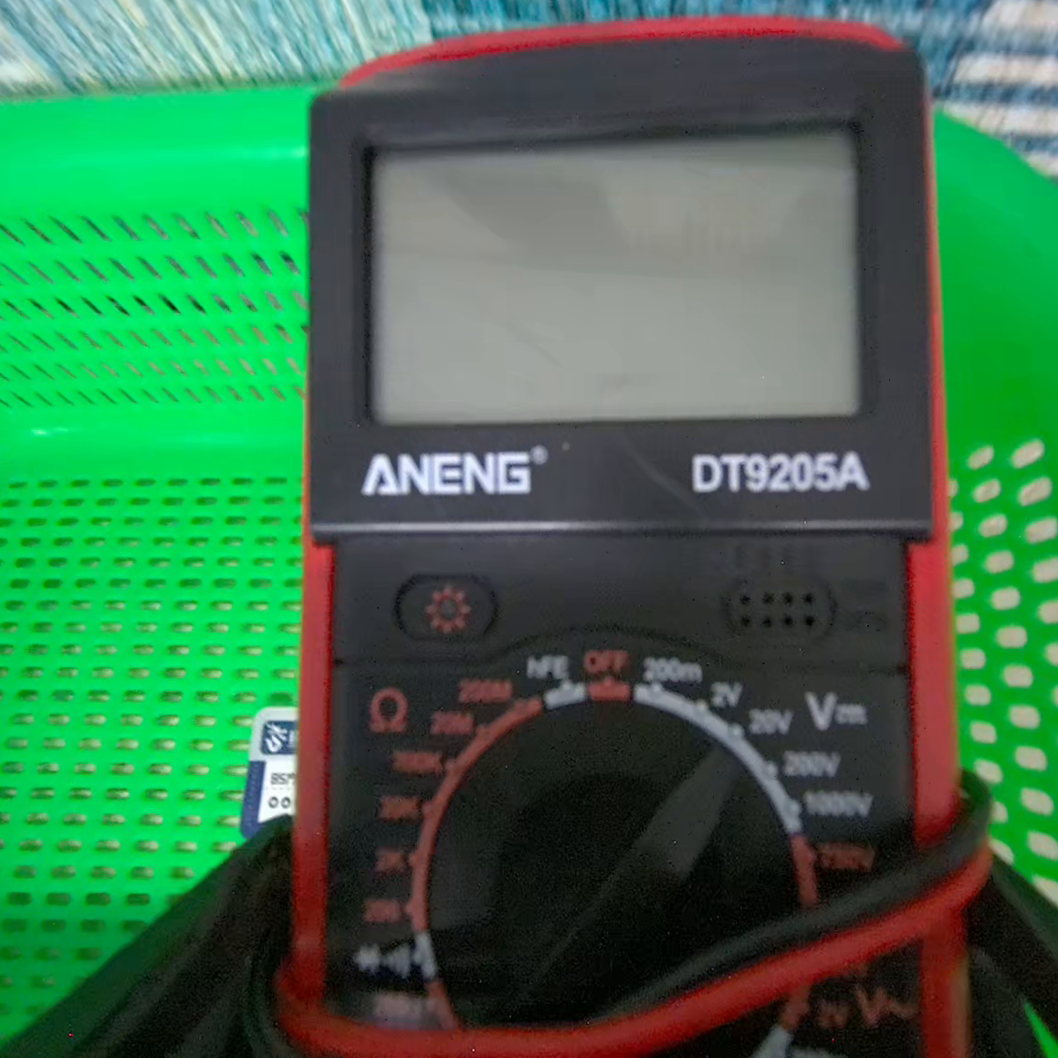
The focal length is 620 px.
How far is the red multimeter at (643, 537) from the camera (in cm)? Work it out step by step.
Physical size: about 8.5 cm
Edge pixels: (308, 535), (946, 540)
Size in the image = sqrt((946 - 308)^2 + (540 - 535)^2) = 638 px
Distance = focal length * physical size / size in the image = 620 * 8.5 / 638 = 8.3 cm
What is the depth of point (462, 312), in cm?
8.6
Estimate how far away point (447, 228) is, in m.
0.087
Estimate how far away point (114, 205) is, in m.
0.144
